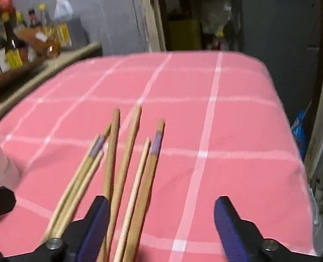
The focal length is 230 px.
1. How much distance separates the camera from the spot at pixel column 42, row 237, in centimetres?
16.3 centimetres, roughly.
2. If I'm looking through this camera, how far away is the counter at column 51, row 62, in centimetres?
Roughly 73.7 centimetres from the viewpoint.
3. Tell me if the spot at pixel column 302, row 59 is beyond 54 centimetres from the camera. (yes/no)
Yes
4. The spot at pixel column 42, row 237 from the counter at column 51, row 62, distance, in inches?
It comes to 28.9 inches.
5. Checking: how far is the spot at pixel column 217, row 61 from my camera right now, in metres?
Somewhere near 0.414 metres.
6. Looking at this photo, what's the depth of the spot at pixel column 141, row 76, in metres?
The spot at pixel column 141, row 76 sits about 0.395 metres away.
